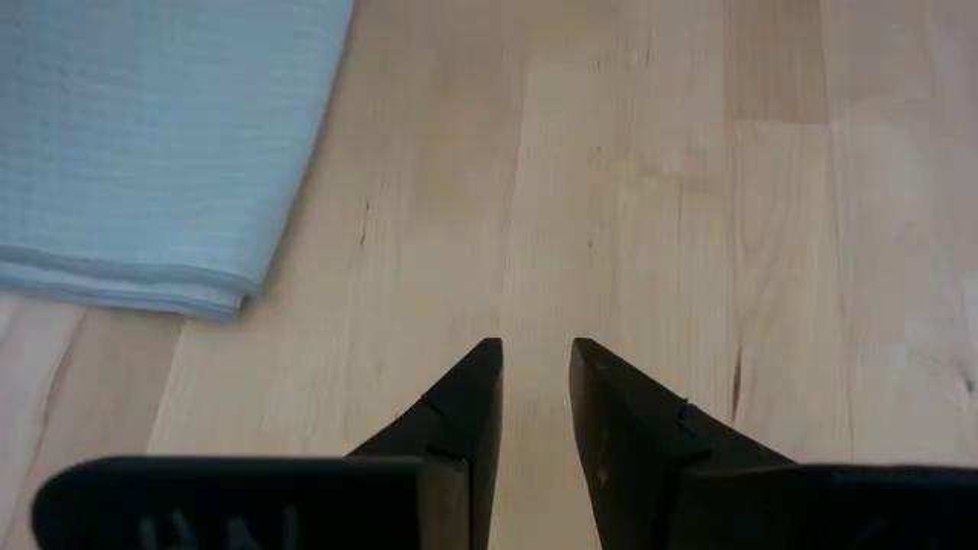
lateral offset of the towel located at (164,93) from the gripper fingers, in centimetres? Left by 18.1 centimetres.
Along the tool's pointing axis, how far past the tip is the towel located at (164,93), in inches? 6.8 inches.
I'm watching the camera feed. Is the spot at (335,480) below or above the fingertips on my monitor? Below.
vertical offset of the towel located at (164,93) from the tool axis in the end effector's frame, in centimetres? Up by 5.9 centimetres.
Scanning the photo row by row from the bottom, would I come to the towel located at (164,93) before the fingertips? No.
